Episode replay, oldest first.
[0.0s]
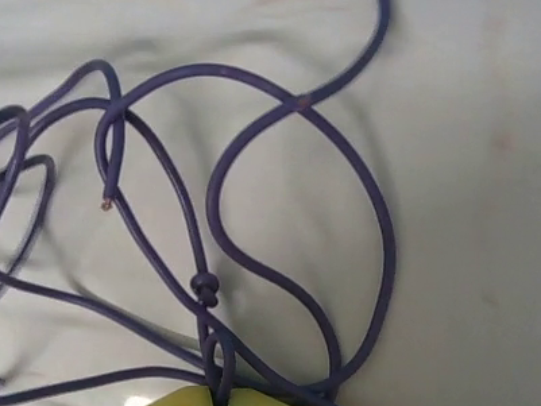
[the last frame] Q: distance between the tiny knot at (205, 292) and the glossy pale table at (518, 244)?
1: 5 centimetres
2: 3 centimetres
1
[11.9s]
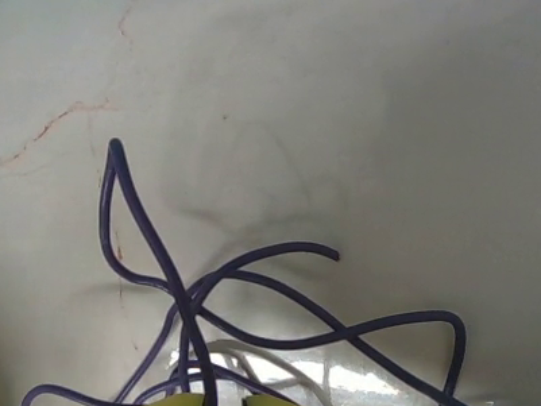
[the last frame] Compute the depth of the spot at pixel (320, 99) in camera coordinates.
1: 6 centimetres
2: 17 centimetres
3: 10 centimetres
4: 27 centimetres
3
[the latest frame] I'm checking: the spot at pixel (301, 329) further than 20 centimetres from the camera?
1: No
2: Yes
1
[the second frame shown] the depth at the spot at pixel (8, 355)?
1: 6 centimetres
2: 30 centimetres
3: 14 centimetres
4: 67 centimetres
3
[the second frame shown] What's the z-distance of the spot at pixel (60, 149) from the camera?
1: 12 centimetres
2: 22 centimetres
1
